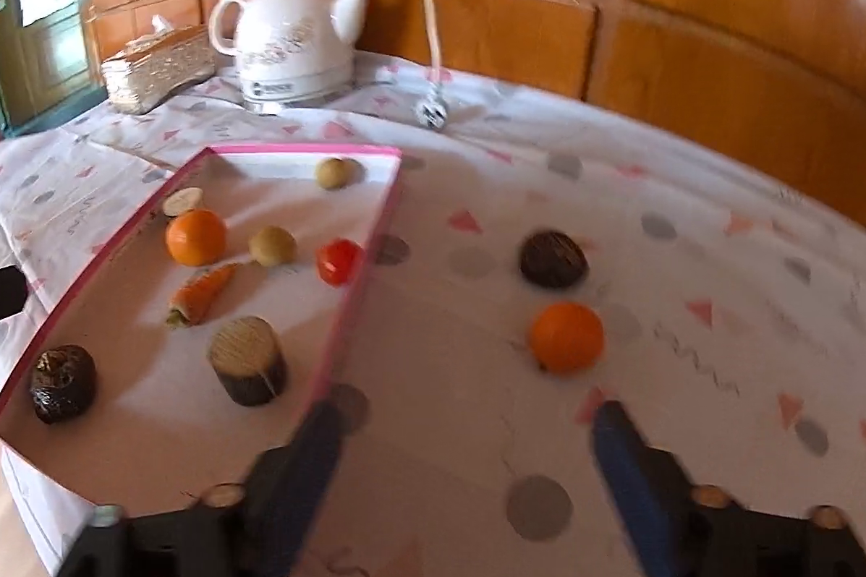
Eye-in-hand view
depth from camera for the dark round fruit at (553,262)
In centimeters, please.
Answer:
Roughly 27.0 centimeters from the viewpoint.
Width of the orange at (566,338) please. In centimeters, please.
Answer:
3.9 centimeters
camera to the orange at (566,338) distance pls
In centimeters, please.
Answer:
It's roughly 21.7 centimeters from the lens.
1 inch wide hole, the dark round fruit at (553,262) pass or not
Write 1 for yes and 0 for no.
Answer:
0
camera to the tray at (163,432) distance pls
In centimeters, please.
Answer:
The tray at (163,432) sits about 17.3 centimeters away.
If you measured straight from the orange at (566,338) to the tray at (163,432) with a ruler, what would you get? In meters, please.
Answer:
It's about 0.208 meters.
